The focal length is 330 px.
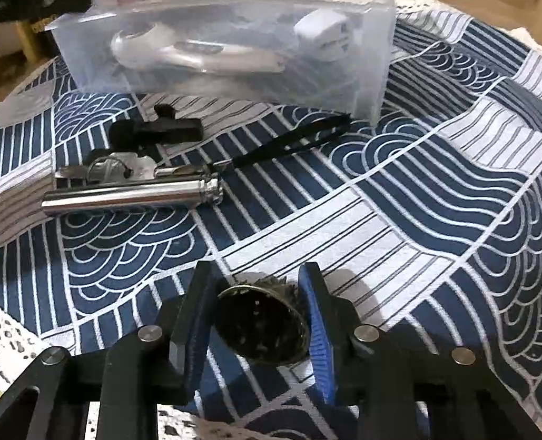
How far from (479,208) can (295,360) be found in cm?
10.5

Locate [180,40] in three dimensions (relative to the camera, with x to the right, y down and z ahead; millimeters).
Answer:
(-56, -111, 175)

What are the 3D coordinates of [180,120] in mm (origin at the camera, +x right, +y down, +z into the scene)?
(-54, -59, 181)

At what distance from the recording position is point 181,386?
2.54 inches

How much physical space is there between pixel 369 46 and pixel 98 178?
0.17 m

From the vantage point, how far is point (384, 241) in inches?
5.43

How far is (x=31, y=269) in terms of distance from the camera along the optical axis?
13.7 centimetres

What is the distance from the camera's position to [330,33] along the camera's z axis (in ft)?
0.48

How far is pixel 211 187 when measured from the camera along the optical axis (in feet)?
0.50

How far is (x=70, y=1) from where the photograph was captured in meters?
0.13

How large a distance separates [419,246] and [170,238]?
0.11 metres

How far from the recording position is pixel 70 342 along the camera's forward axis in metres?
0.12

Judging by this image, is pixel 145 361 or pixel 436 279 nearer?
pixel 145 361

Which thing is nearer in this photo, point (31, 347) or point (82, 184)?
point (31, 347)

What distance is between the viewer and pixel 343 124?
0.19 meters

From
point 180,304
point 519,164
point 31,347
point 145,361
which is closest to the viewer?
point 145,361

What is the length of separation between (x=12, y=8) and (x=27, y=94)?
0.707 ft

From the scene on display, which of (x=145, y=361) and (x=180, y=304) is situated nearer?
(x=145, y=361)

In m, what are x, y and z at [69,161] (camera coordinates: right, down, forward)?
(-0.136, -0.037, 0.187)

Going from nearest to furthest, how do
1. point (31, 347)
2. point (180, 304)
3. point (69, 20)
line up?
1. point (180, 304)
2. point (31, 347)
3. point (69, 20)

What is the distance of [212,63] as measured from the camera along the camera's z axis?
186 millimetres

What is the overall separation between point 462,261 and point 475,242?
12mm

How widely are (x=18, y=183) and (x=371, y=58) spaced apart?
0.24 m
